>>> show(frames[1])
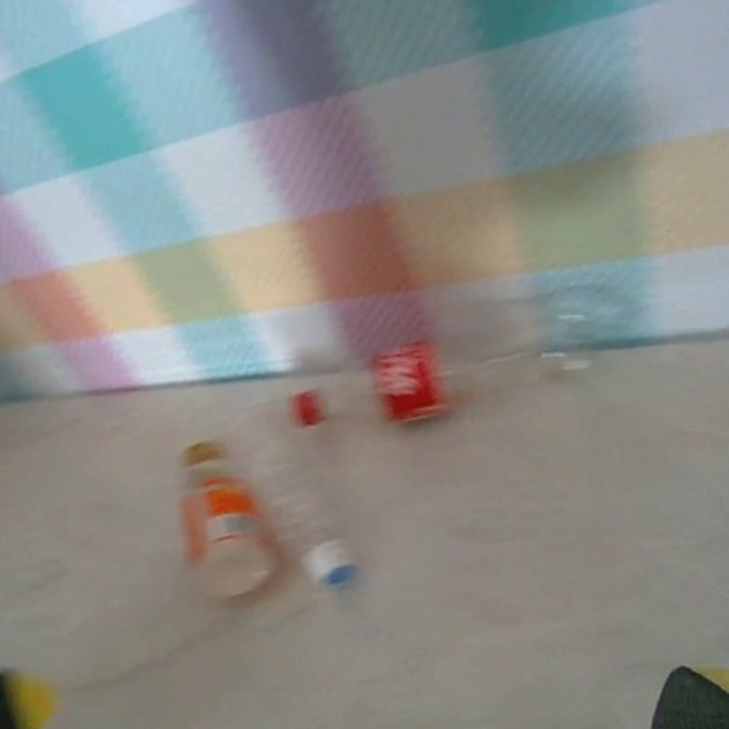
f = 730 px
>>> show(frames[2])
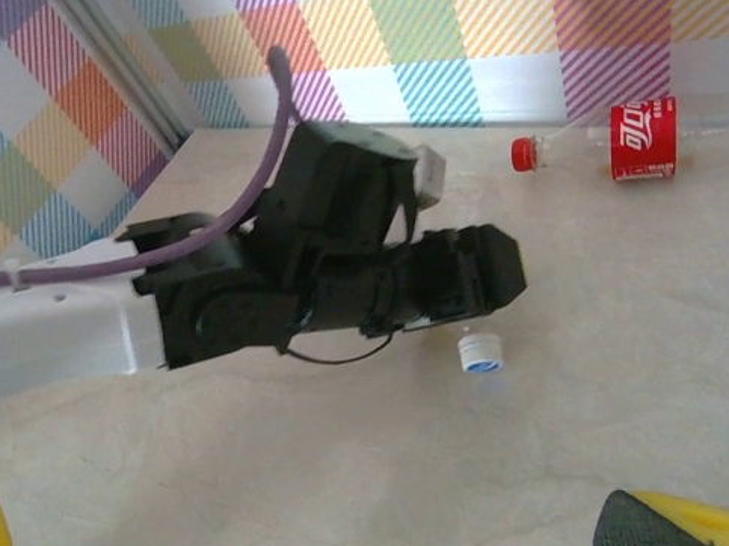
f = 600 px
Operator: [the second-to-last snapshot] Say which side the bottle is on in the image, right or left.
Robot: left
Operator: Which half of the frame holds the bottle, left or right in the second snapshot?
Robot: right
